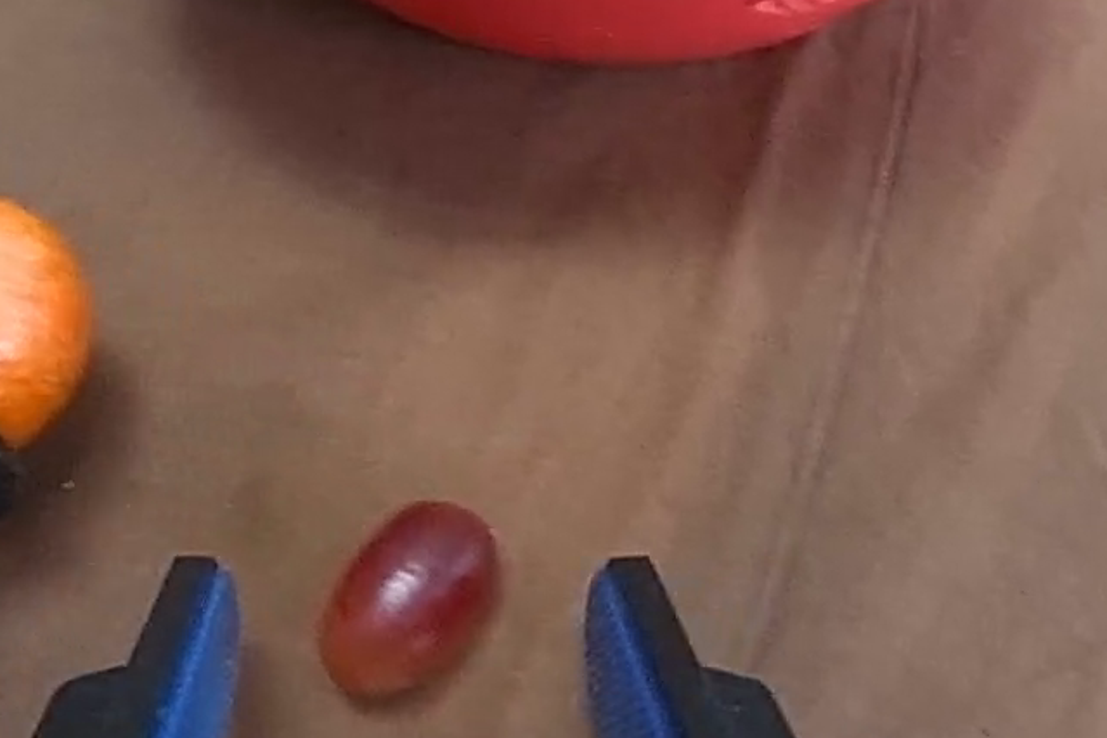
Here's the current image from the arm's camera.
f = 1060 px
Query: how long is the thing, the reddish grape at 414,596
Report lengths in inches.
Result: 1.1 in.
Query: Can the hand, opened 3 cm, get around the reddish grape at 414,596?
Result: Yes.
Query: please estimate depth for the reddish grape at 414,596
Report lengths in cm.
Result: 12.5 cm.
